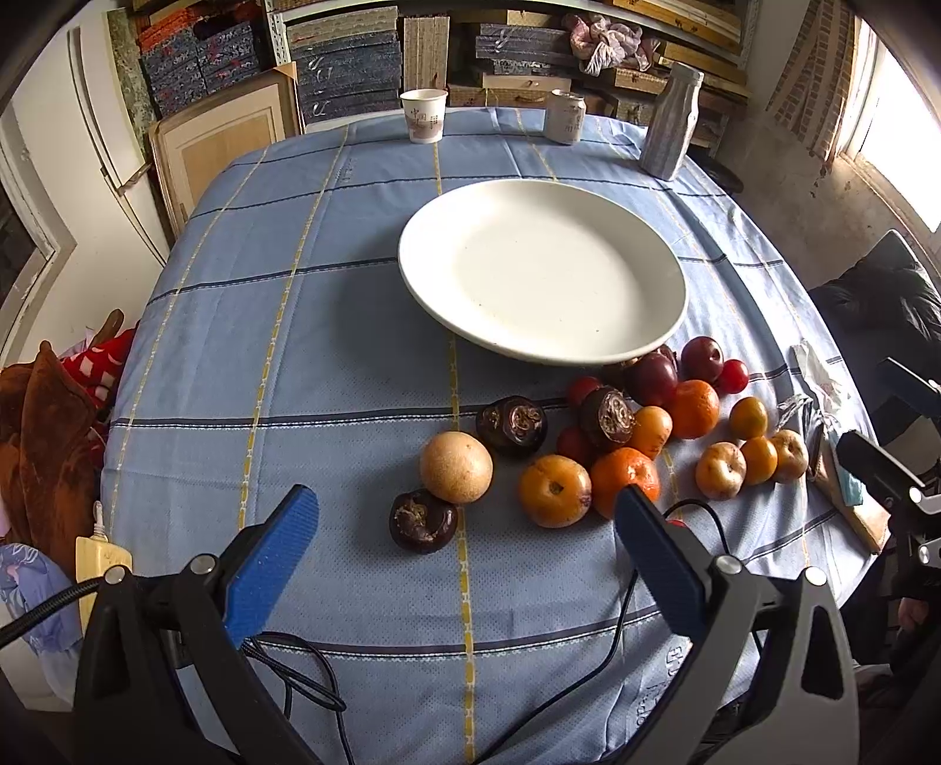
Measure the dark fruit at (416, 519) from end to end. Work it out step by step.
Actual size ≈ 4.0 cm
Endpoints: (391, 505), (450, 540)
Apparent size = sqrt((450 - 391)^2 + (540 - 505)^2) = 69 px
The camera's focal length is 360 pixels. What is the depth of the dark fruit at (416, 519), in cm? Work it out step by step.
Depth = focal length * actual size / apparent size = 360 * 4.0 / 69 = 20.9 cm
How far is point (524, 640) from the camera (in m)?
0.182
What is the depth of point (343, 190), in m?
0.403
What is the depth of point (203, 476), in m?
0.224
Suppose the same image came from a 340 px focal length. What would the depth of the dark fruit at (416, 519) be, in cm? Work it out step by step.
Depth = focal length * actual size / apparent size = 340 * 4.0 / 69 = 19.7 cm
